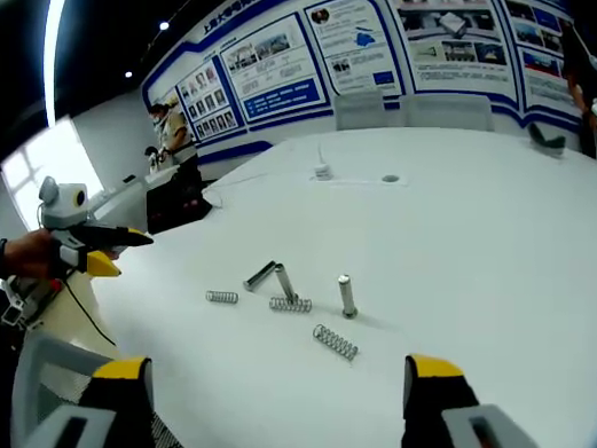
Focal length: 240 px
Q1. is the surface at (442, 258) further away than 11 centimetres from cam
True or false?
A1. true

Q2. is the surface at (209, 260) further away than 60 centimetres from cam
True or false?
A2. false

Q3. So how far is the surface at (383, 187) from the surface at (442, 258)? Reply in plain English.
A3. The surface at (383, 187) and the surface at (442, 258) sit about 24.7 centimetres from each other.

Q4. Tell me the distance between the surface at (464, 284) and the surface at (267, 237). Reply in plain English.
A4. Straight-line distance, the surface at (464, 284) to the surface at (267, 237): 33.9 centimetres.

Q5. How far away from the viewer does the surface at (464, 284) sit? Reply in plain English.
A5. Along the camera's viewing axis, the surface at (464, 284) is 23.4 centimetres out.

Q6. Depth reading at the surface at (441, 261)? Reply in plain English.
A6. The camera is separated from the surface at (441, 261) by 27.7 centimetres.

